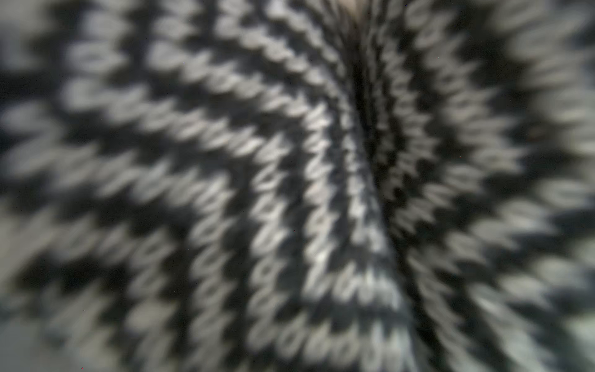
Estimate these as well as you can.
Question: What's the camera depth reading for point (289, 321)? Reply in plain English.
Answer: Looks like 4.7cm.

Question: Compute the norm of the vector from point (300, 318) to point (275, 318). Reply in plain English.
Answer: Estimated: 0.6cm.

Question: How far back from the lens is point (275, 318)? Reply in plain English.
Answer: I'd estimate 4.8cm.

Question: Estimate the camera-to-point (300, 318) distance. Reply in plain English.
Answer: Somewhere near 4.8cm.

